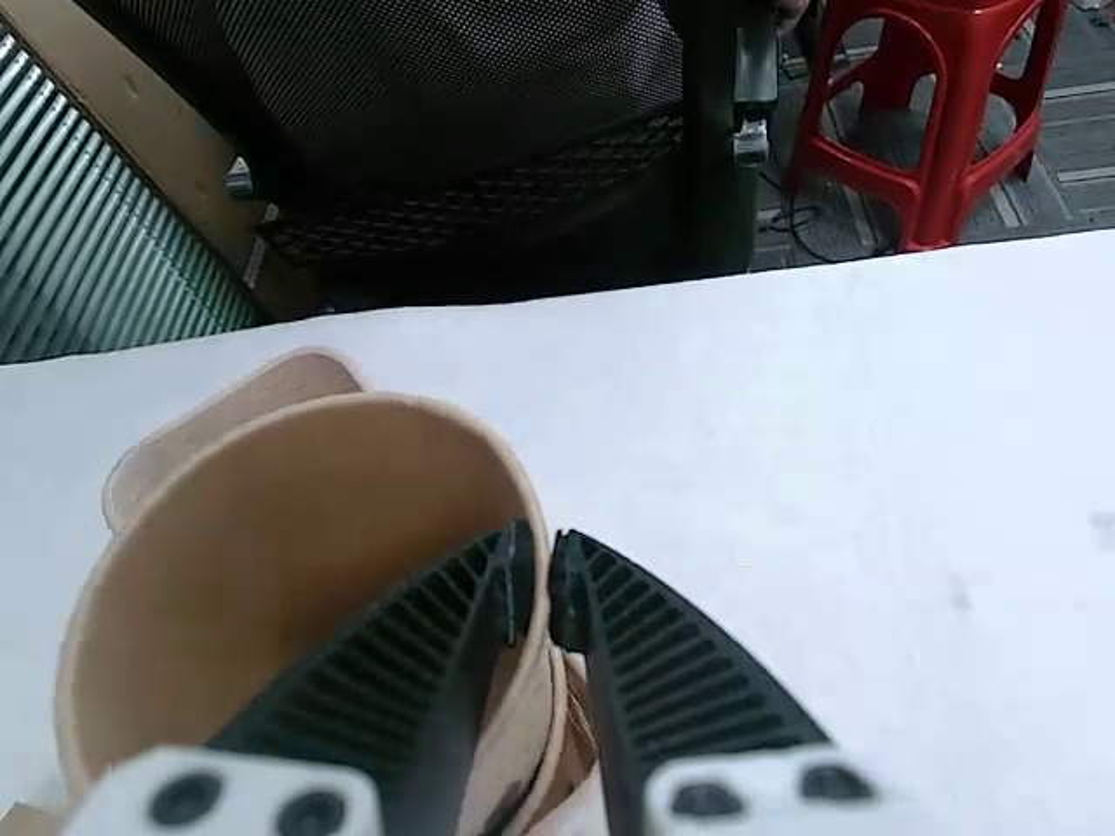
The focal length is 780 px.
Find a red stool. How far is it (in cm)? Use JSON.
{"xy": [941, 103], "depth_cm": 111.5}
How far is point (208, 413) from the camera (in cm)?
22.6
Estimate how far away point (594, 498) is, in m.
0.364
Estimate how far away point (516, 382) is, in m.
0.409
